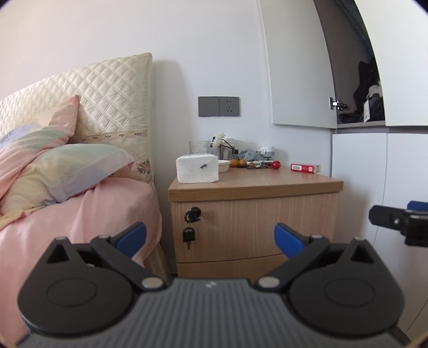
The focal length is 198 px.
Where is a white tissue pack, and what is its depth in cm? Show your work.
Pixel: (197, 168)
Edge pixels: (176, 169), (218, 167)
Span in pixels = sqrt((218 - 176)**2 + (169 - 167)**2) = 42 px
Real span ~ 8.9 cm
Distance from the camera = focal length * real span / span in pixels = 198 * 8.9 / 42 = 42.0 cm
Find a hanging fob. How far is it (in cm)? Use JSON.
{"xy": [189, 234], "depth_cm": 36.6}
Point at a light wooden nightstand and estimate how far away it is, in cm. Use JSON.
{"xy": [254, 229], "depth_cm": 40.2}
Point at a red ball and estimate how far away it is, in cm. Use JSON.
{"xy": [276, 164], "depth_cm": 62.0}
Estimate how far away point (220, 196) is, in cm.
37.6
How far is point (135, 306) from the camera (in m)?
0.046
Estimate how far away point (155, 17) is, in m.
0.681
